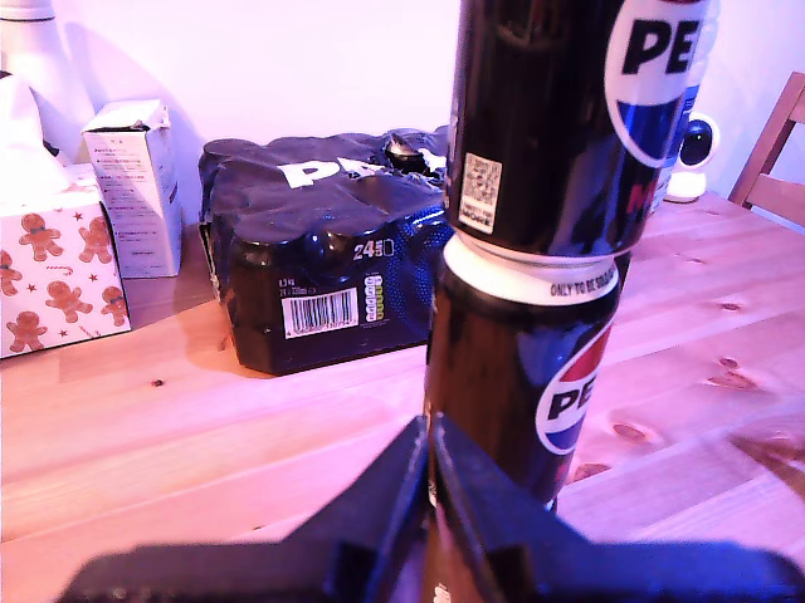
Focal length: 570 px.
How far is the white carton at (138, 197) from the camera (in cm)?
55.1
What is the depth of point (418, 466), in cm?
10.6
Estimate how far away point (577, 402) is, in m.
0.199
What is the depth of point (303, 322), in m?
0.448
